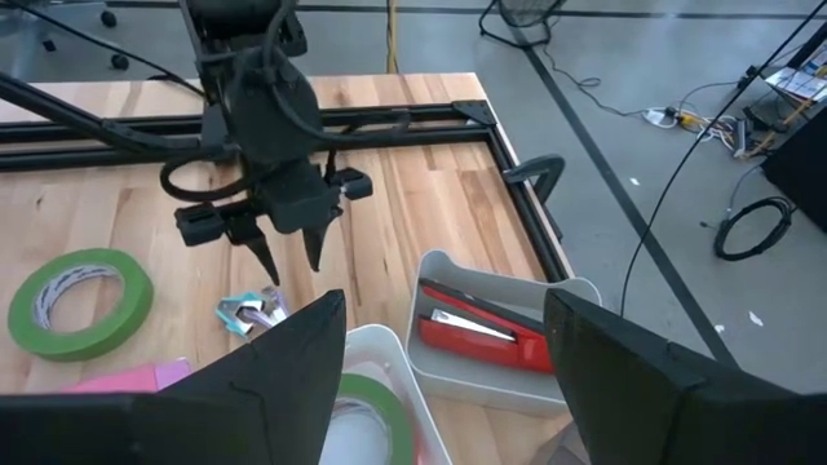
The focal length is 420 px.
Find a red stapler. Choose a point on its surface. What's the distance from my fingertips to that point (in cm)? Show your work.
Where the fingertips would meet: at (451, 305), depth ≈ 10.9 cm
Red stapler: at (472, 328), depth ≈ 44.4 cm
Ahead = object depth - fingertip depth = 44.4 - 10.9 = 33.5 cm
Right of the fingertips ≈ 5.5 cm
Down from the fingertips ≈ 8.1 cm
Total distance = √(ahead² + right² + down²) = √(33.5² + 5.5² + 8.1²) = 34.9 cm
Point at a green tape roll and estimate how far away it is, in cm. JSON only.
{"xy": [75, 346], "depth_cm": 40.1}
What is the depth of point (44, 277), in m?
0.439
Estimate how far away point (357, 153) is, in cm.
63.2
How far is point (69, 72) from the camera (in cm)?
179.0
